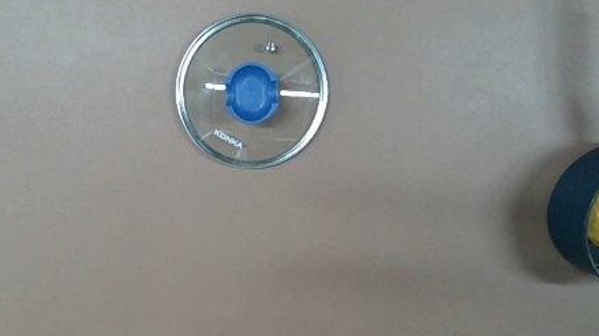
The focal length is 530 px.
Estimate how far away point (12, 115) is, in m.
0.615
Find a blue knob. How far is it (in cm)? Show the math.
Position in the image: (250, 85)
Edge pixels: (252, 63), (252, 123)
Apparent size = 123 - 63 = 60 px
True size ≈ 6.2 cm
Depth = focal length * true size / apparent size = 530 * 6.2 / 60 = 54.8 cm
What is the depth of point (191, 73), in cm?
60.2
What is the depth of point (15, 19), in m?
0.592
